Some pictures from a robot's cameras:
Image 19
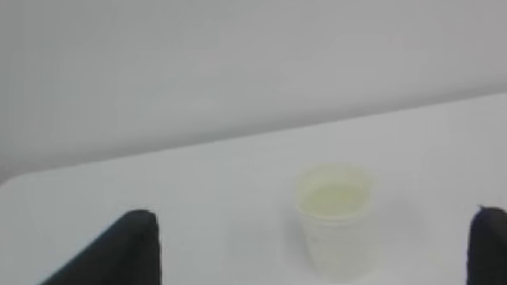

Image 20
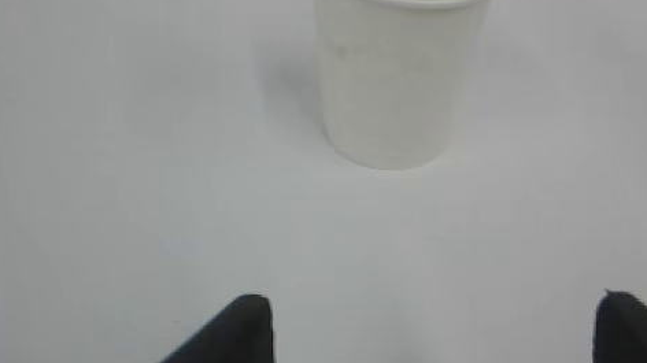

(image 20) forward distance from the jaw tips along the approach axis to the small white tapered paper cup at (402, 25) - 11.8 cm
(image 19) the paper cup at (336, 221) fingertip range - 35.6 cm
